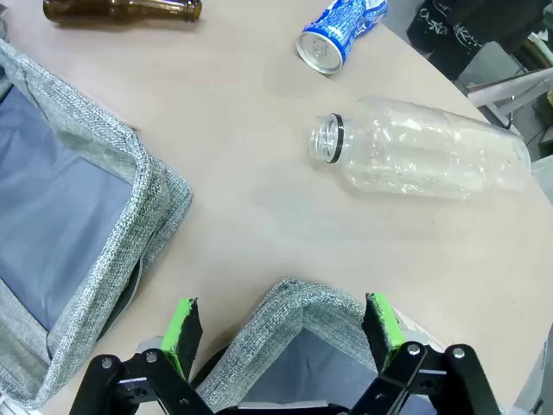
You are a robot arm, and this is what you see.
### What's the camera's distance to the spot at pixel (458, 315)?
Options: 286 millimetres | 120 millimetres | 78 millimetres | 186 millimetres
286 millimetres

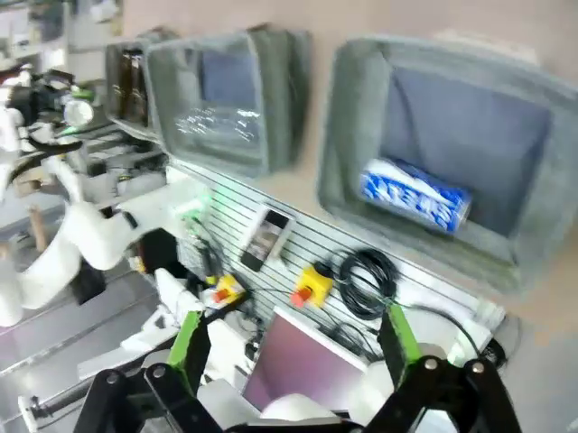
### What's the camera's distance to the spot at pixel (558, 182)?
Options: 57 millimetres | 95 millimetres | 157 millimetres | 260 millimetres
260 millimetres

